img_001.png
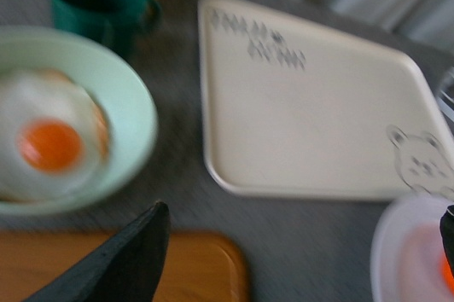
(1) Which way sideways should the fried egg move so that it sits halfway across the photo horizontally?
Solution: right
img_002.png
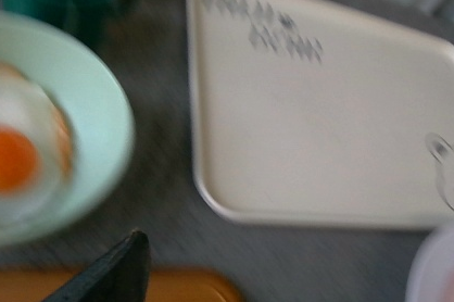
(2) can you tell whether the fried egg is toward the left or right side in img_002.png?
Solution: left
